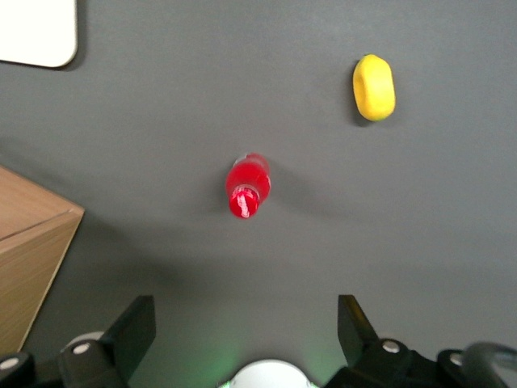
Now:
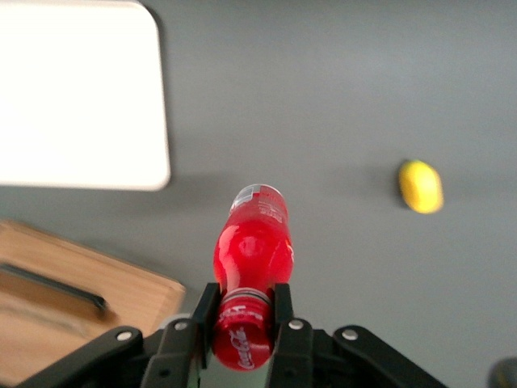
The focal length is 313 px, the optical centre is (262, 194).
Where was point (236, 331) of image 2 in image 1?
moved
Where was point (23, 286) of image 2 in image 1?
out of view
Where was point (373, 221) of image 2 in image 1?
[320, 139]
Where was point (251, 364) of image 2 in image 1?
moved
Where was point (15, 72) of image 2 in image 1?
out of view
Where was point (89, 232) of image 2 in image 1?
out of view
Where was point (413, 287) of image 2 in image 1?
[370, 237]
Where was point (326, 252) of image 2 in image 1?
hidden
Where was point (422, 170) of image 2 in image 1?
[372, 60]
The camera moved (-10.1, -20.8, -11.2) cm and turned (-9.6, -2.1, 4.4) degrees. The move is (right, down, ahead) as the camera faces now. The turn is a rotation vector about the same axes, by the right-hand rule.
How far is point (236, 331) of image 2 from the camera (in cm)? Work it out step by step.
Same point in image 1: it moved, so can't triangulate
Depth by eye ≈ 12.0 cm
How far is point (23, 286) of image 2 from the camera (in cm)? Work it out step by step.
Same point in image 1: out of view, so can't triangulate
Depth by eye ≈ 44.1 cm
